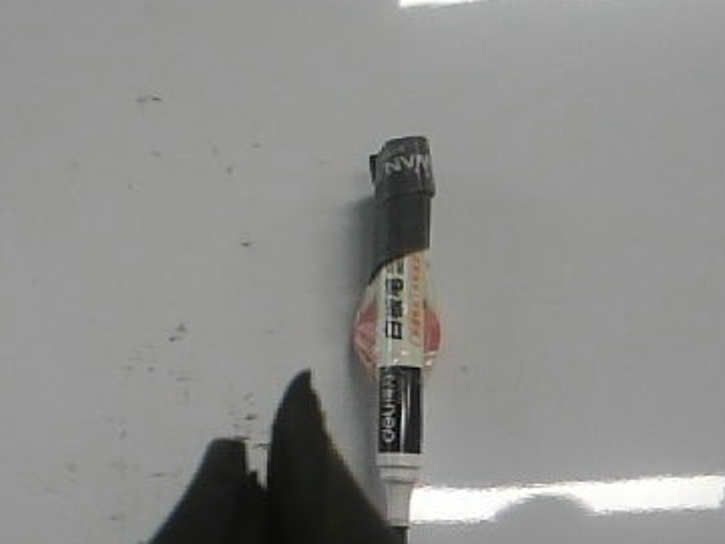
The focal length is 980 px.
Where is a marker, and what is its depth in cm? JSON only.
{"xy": [404, 326], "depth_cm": 32.6}
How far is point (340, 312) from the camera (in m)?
0.354
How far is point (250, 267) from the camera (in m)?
0.360
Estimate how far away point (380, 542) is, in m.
0.093
